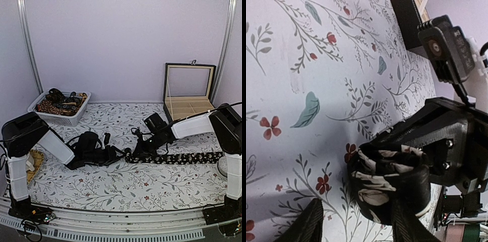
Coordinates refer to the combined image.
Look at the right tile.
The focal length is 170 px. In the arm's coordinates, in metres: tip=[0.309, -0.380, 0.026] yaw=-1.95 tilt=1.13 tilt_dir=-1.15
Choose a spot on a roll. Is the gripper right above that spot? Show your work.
Roll: pixel (386, 179)
Going straight down, the gripper lands at: (330, 200)
Offset right in the image ≈ 0.003 m
Offset up in the image ≈ 0.017 m
Image right, in the arm's axes = (cos(yaw), sin(yaw)) = (cos(-1.95), sin(-1.95)) = (-0.370, -0.929)
Image up, in the arm's axes = (-sin(yaw), cos(yaw)) = (0.929, -0.370)
Move = offset right * image right + offset up * image up = 0.003 * (-0.370, -0.929) + 0.017 * (0.929, -0.370) = (0.015, -0.009) m
Goal = tip + move = (0.309, -0.380) + (0.015, -0.009) = (0.324, -0.389) m
Length of the move = sqrt(0.015^2 + (-0.009)^2) = 0.017 m
Lined up (within 0.02 m)? 0.017 < 0.02, so yes
